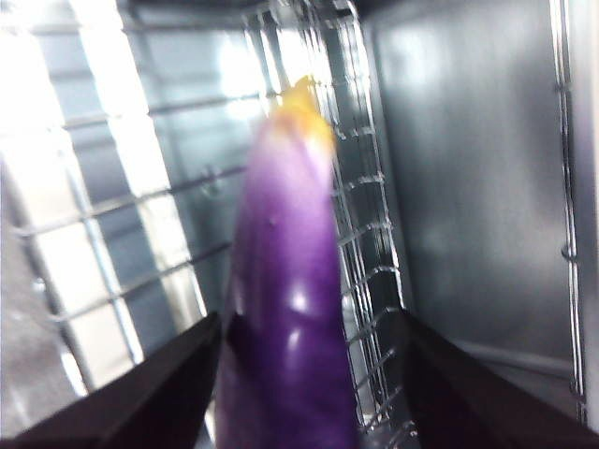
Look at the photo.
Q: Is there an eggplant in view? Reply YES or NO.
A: YES
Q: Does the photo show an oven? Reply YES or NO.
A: NO
